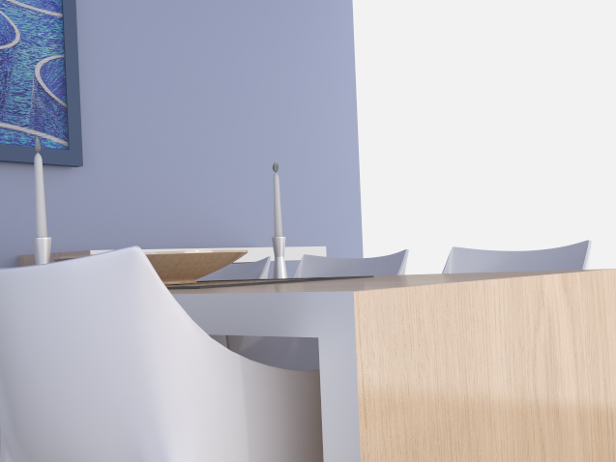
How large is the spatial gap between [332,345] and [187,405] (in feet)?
0.72

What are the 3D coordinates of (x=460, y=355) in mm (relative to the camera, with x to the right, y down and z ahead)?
(254, 207, 1408)

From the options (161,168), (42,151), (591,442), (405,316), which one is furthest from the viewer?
(161,168)

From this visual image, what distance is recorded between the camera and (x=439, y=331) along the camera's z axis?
4.47 feet

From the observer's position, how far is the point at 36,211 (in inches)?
76.4

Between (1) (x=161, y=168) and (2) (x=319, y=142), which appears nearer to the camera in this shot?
(1) (x=161, y=168)

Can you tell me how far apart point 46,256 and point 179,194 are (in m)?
2.10

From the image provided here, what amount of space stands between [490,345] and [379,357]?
1.08 ft

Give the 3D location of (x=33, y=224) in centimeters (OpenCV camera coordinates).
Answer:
(-107, -2, 347)

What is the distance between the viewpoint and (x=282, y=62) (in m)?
4.62

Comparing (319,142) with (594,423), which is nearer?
(594,423)

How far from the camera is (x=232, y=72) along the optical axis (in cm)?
433

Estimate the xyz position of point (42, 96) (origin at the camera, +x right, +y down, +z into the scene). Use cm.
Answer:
(-103, -52, 345)

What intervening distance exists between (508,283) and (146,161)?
2.62m

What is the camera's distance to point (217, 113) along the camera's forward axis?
424 centimetres

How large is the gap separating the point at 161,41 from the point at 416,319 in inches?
118

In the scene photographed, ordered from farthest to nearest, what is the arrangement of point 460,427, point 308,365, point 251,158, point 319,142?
point 319,142 > point 251,158 > point 308,365 > point 460,427

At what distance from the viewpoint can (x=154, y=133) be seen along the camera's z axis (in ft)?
12.9

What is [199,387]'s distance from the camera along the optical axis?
1.19 meters

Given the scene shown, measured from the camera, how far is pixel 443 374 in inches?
53.8

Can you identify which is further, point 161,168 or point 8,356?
point 161,168

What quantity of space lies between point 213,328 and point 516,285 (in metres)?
0.57

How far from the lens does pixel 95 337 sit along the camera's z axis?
45.9 inches
